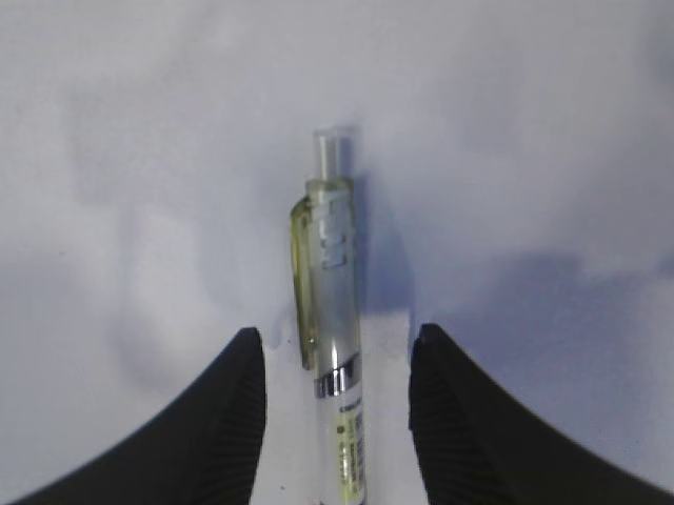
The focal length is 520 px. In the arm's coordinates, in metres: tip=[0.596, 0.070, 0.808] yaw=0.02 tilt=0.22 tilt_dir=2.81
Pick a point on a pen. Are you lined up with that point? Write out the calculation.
Pen: pixel (335, 348)
Going straight down, the gripper lands at: (334, 338)
Offset right in the image ≈ 0.000 m
Offset up in the image ≈ -0.003 m
Image right, in the arm's axes = (cos(yaw), sin(yaw)) = (cos(0.02), sin(0.02)) = (1.000, 0.020)
Image up, in the arm's axes = (-sin(yaw), cos(yaw)) = (-0.020, 1.000)
Move = offset right * image right + offset up * image up = 0.000 * (1.000, 0.020) + (-0.003) * (-0.020, 1.000) = (0.000, -0.003) m
Goal = tip + move = (0.596, 0.070) + (0.000, -0.003) = (0.596, 0.067) m
Length of the move = sqrt(0.000^2 + (-0.003)^2) = 0.003 m
Lined up (within 0.02 m)? 0.003 < 0.02, so yes
